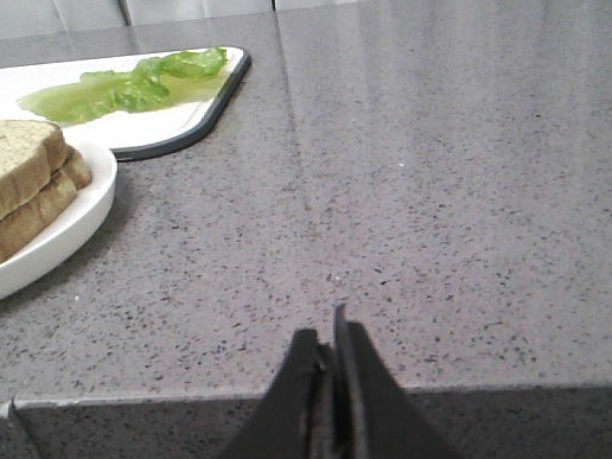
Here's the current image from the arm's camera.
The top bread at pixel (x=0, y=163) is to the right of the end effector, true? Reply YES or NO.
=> NO
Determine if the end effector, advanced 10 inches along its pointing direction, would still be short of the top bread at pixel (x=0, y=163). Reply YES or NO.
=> NO
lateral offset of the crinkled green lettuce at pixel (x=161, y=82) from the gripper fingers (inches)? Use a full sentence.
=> The off-center distance of the crinkled green lettuce at pixel (x=161, y=82) from the gripper centerline is 5.2 inches to the left.
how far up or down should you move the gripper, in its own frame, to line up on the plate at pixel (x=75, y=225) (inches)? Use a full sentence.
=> The gripper's vertical error to the plate at pixel (x=75, y=225), expressed in its own frame, is 1.3 inches down.
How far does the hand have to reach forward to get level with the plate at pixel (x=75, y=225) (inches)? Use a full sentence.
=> Along the gripper's pointing direction, the plate at pixel (x=75, y=225) lies ahead of the fingertips by 6.2 inches.
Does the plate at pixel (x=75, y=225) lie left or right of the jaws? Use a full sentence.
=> Relative to the end effector, the plate at pixel (x=75, y=225) falls on the left.
